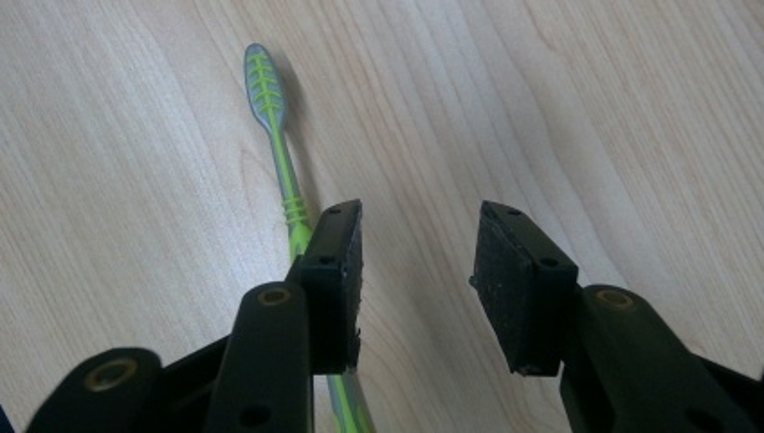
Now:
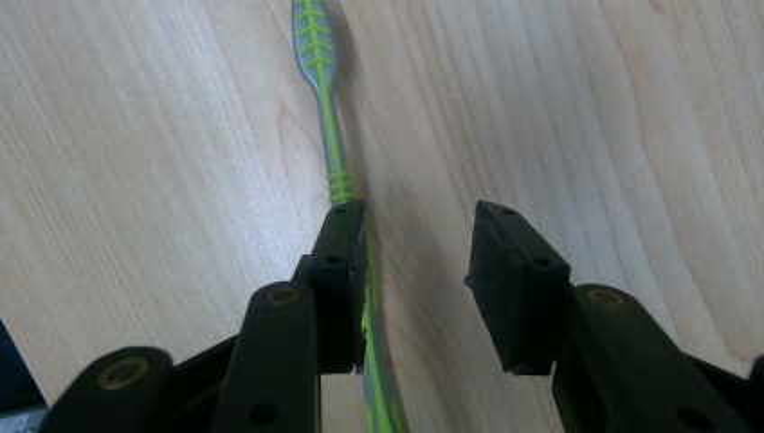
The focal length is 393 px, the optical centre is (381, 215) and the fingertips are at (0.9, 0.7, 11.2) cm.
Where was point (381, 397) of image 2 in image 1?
[347, 408]
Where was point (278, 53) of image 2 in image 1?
[237, 103]
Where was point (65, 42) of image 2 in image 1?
[50, 106]
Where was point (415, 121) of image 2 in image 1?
[359, 152]
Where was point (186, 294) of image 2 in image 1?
[160, 325]
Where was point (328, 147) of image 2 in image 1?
[281, 177]
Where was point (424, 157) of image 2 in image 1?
[370, 183]
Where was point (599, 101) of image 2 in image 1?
[514, 124]
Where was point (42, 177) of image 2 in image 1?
[25, 226]
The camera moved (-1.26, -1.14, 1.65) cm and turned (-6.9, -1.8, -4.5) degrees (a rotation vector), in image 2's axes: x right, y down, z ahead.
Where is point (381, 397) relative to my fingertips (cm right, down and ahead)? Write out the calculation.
Match in image 1: (347, 408)
Lens distortion: small
With the camera's turn undone = (347, 408) rotated by (6.9, 1.8, 4.5) degrees = (348, 349)
Parallax in y = 349 − 397 = -48 px
Pixels from centre = 349 − 215 = 134 px
Depth = (focal length × move down − pixels from centre × move ahead) / parallax = (393 × (-1.14) − 134 × 1.65) / (-48) = (-448.02 − 221.1) / (-48) = -669.12 / (-48) = 13.9 cm
Right of the camera = (x − centre x) × depth / focal length = (381 − 381) × 13.9 / 393 = 0.0 cm
Down from the camera = (y − centre y) × depth / focal length = (397 − 215) × 13.9 / 393 = 6.4 cm
Offset = (right, down, depth) − fingertips = (0.0, 6.4, 13.9) − (0.9, 0.7, 11.2) = (-0.9, 5.7, 2.7) cm
Would closing now pinch that exact spot? no
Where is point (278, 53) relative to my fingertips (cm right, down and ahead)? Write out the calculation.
Match in image 1: (237, 103)
Lens distortion: small
With the camera's turn undone = (237, 103) rotated by (6.9, 1.8, 4.5) degrees = (256, 40)
Parallax in x = 256 − 278 = -22 px
Pixels from centre = 256 − 381 = -125 px
Depth = (focal length × move right − pixels from centre × move ahead) / parallax = (393 × (-1.26) − (-125) × 1.65) / (-22) = (-495.18 − (-206.25)) / (-22) = -288.93 / (-22) = 13.1 cm
Right of the camera = (x − centre x) × depth / focal length = (278 − 381) × 13.1 / 393 = -3.4 cm
Down from the camera = (y − centre y) × depth / focal length = (53 − 215) × 13.1 / 393 = -5.4 cm
Offset = (right, down, depth) − fingertips = (-3.4, -5.4, 13.1) − (0.9, 0.7, 11.2) = (-4.3, -6.1, 1.9) cm
Would closing now pinch that exact spot? no
